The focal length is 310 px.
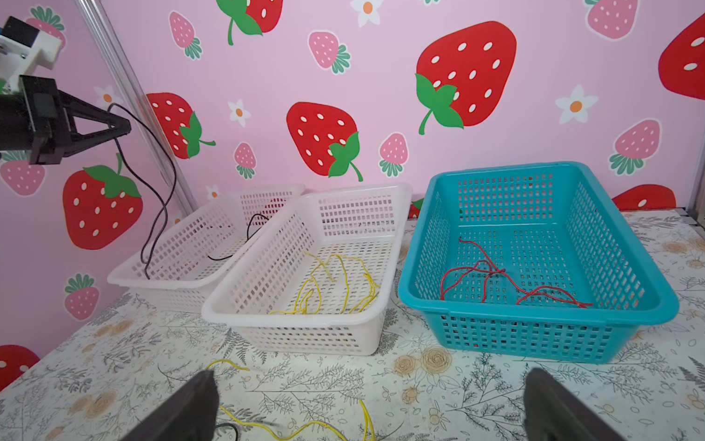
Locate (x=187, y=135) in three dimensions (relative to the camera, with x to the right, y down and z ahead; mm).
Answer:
(-444, -216, 869)

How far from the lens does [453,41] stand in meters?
0.548

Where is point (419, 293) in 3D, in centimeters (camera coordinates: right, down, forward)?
(8.6, 8.6, 39.6)

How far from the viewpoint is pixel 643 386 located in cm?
31.1

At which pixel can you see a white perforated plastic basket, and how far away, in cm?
[123,280], 57.3 cm

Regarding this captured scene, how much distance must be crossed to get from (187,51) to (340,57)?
0.384 m

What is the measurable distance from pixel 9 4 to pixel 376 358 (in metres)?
0.928

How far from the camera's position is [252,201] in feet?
2.728

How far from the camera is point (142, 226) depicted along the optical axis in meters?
0.866

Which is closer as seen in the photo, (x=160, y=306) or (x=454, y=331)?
(x=454, y=331)

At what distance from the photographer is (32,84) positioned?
352mm

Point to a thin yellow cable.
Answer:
(296,435)

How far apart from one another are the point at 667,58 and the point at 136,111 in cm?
112.8

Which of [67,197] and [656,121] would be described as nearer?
[656,121]

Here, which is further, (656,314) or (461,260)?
(461,260)

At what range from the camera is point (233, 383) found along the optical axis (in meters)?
0.459

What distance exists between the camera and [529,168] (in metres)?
0.543

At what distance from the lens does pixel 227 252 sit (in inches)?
30.99

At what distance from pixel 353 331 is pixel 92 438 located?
0.380 metres
